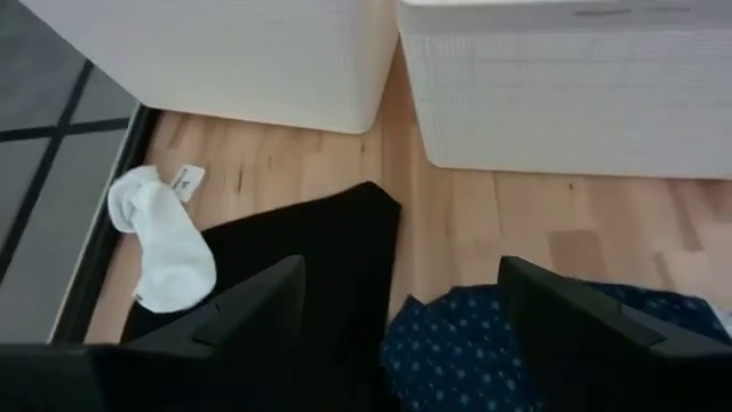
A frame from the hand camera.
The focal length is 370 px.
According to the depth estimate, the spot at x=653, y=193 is 36.6 centimetres from the camera.
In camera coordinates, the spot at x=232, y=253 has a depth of 40.8 centimetres.
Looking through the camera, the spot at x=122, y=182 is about 42.6 centimetres away.
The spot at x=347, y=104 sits 39.8 centimetres from the camera.
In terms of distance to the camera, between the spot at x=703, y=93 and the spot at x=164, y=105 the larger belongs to the spot at x=164, y=105.
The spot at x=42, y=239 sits 156.1 centimetres from the camera.
